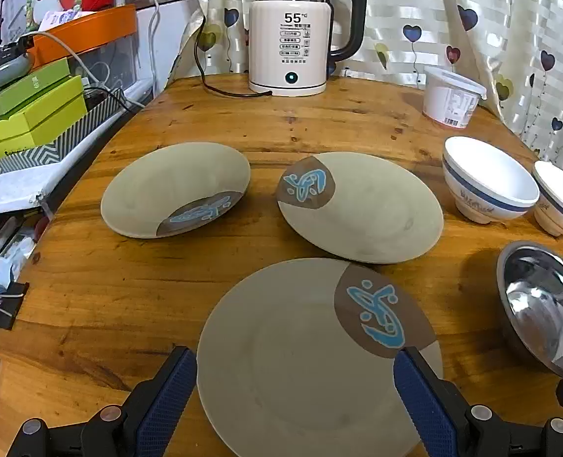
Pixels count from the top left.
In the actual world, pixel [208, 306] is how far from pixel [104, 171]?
~25.3 centimetres
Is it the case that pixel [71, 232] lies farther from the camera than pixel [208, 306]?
Yes
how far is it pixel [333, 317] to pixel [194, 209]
~14.9 centimetres
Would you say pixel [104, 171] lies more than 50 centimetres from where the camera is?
No
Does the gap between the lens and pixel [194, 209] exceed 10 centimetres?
Yes
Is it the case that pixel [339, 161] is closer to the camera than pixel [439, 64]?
Yes
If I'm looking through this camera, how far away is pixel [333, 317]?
~19.1 centimetres
